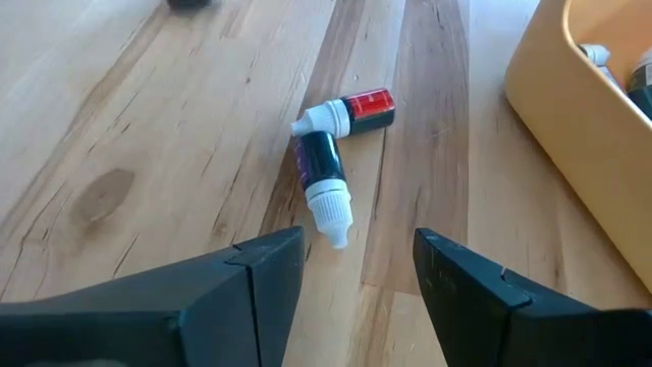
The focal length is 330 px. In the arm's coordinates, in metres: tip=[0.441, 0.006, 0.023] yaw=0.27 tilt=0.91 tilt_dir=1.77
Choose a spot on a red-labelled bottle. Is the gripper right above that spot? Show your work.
Red-labelled bottle: pixel (357, 113)
Where the gripper would land: (351, 266)
Error right in the image ≈ 0.001 m
Error up in the image ≈ 0.065 m
Image right, in the arm's axes = (cos(yaw), sin(yaw)) = (cos(0.27), sin(0.27)) = (0.964, 0.267)
Image up, in the arm's axes = (-sin(yaw), cos(yaw)) = (-0.267, 0.964)
Move = error right × image right + error up × image up = 0.001 × (0.964, 0.267) + 0.065 × (-0.267, 0.964) = (-0.016, 0.063) m
Target = tip + move = (0.441, 0.006) + (-0.016, 0.063) = (0.425, 0.069) m
Distance to move = √((-0.016)² + 0.063²) = 0.065 m
Lined up (within 0.02 m)? 0.065 ≥ 0.02, so no
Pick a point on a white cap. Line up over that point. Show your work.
White cap: pixel (327, 193)
Where the gripper would land: (351, 266)
Error right in the image ≈ -0.011 m
Error up in the image ≈ 0.024 m
Image right, in the arm's axes = (cos(yaw), sin(yaw)) = (cos(0.27), sin(0.27)) = (0.964, 0.267)
Image up, in the arm's axes = (-sin(yaw), cos(yaw)) = (-0.267, 0.964)
Move = error right × image right + error up × image up = -0.011 × (0.964, 0.267) + 0.024 × (-0.267, 0.964) = (-0.017, 0.020) m
Target = tip + move = (0.441, 0.006) + (-0.017, 0.020) = (0.424, 0.026) m
Distance to move = √((-0.017)² + 0.020²) = 0.026 m
Lined up before the move (within 0.02 m)? 0.026 ≥ 0.02, so no
